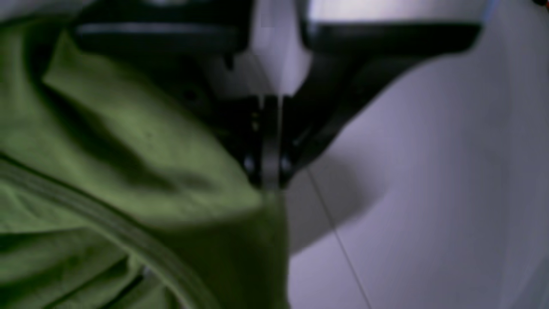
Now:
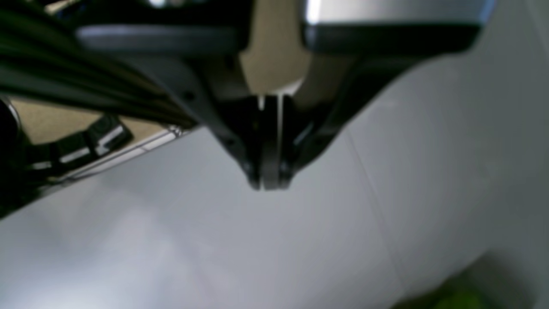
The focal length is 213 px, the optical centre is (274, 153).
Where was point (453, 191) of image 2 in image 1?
out of view
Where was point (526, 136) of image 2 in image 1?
out of view
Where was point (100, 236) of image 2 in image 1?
out of view
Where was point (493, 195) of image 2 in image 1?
out of view
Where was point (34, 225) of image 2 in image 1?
out of view
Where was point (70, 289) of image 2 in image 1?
out of view
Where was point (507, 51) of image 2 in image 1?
out of view
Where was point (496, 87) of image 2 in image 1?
out of view
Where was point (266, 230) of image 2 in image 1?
out of view
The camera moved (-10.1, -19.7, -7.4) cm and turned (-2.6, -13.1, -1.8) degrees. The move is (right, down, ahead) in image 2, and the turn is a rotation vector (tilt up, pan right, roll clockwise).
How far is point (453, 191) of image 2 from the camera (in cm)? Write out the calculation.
In image 1: out of view, so can't triangulate
Estimated depth ≈ 21.8 cm
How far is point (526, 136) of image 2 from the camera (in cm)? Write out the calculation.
In image 1: out of view, so can't triangulate
Estimated depth ≈ 22.7 cm
